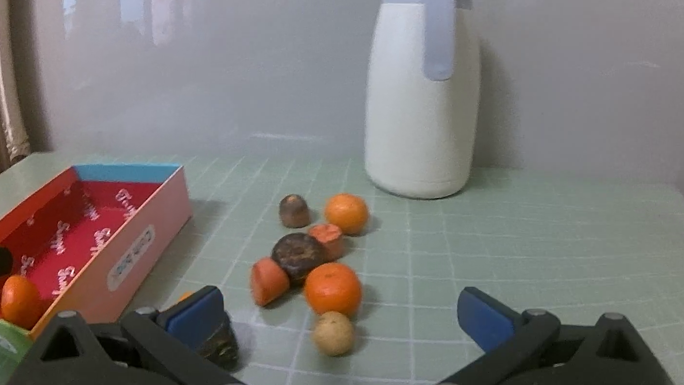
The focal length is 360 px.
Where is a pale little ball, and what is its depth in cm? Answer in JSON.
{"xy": [333, 333], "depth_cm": 21.0}
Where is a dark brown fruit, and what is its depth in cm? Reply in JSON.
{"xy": [298, 256], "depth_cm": 27.7}
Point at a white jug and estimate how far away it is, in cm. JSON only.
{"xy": [421, 103], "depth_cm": 35.0}
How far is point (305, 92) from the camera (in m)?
0.502
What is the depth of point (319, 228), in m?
0.313
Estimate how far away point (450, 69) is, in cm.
28.7
